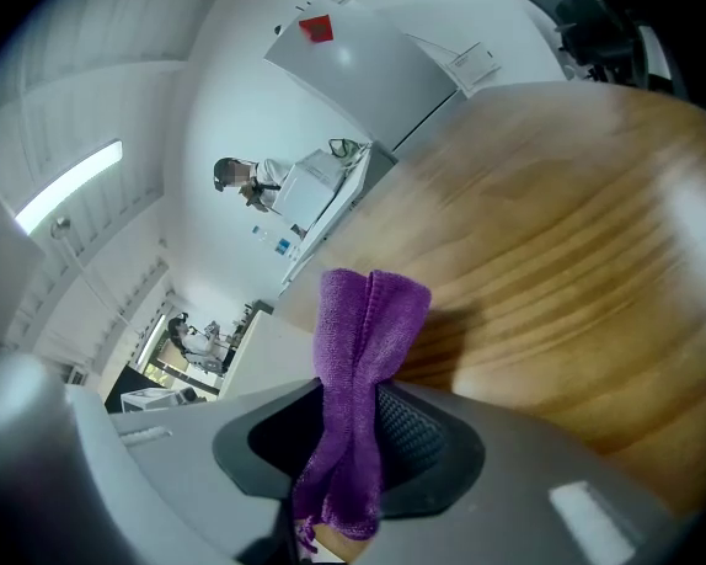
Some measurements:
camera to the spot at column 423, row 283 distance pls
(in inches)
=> 5.7
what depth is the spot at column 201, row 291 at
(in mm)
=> 3186
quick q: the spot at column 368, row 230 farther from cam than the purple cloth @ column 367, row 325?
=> yes
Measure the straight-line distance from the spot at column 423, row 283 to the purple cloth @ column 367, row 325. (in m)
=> 0.069
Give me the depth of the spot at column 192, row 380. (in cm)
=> 296.8
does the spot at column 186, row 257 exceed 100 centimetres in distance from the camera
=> yes
